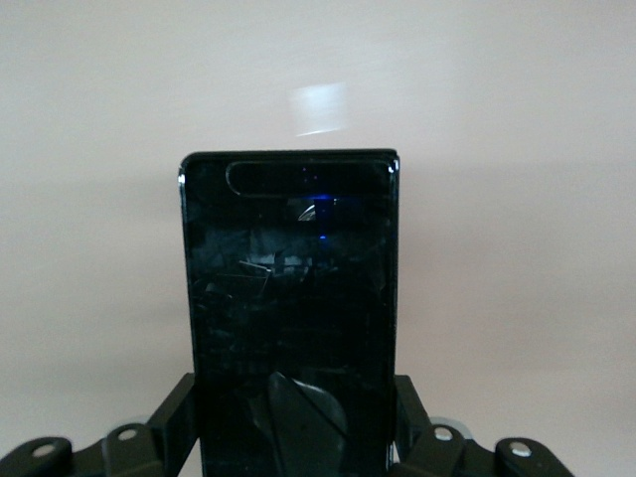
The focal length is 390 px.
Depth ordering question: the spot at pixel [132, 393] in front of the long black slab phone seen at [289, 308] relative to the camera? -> nope
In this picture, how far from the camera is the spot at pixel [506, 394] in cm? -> 32.7 cm
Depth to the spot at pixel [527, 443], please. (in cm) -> 10.0 cm
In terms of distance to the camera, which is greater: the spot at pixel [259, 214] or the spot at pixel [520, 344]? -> the spot at pixel [520, 344]
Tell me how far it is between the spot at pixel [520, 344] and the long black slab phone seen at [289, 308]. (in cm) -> 26.1 cm
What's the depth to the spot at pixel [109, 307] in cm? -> 29.8 cm
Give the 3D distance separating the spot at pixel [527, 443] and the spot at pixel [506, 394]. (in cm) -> 26.2 cm
